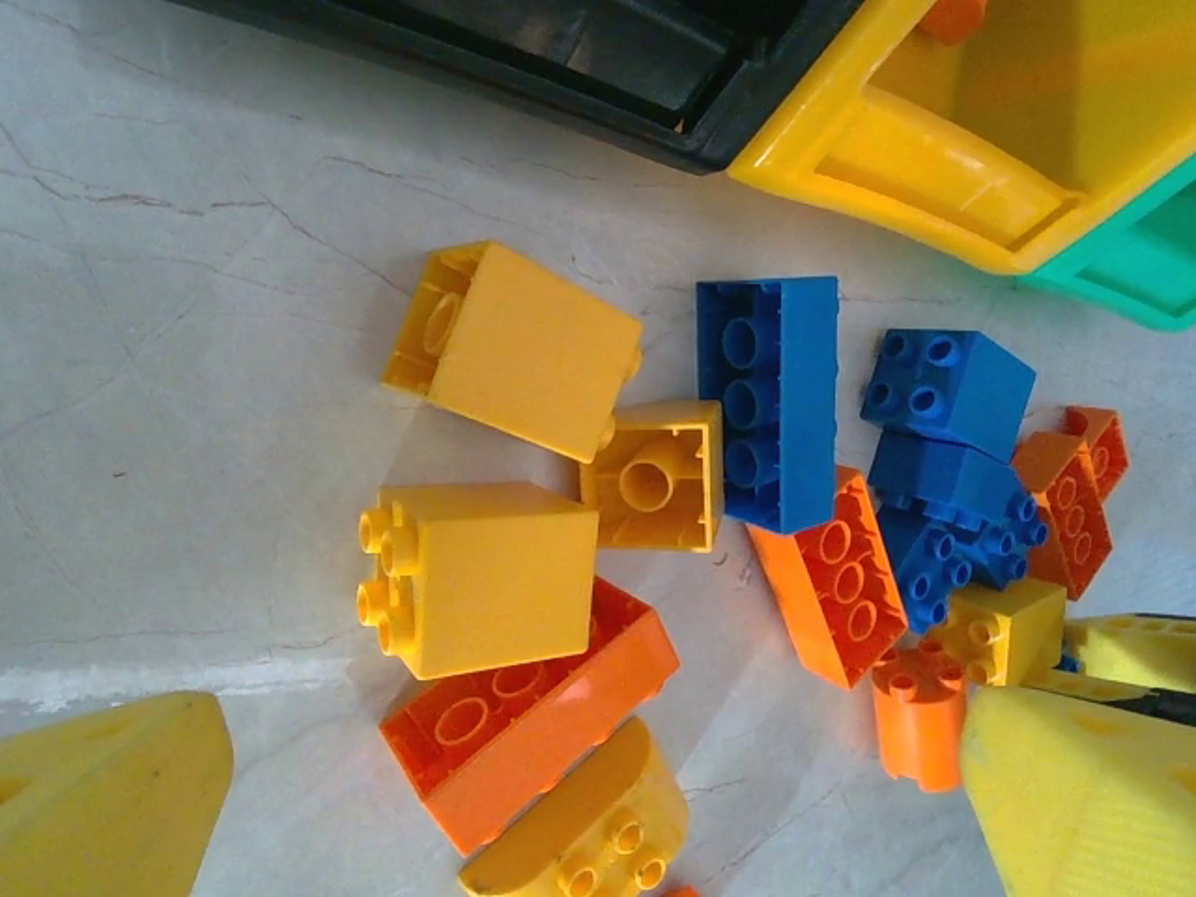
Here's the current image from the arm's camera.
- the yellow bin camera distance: 0.18 m.
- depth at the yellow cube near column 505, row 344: 0.14 m.
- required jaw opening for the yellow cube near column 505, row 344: 0.03 m.
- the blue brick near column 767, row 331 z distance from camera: 0.18 m.
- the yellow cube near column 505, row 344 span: 0.05 m.
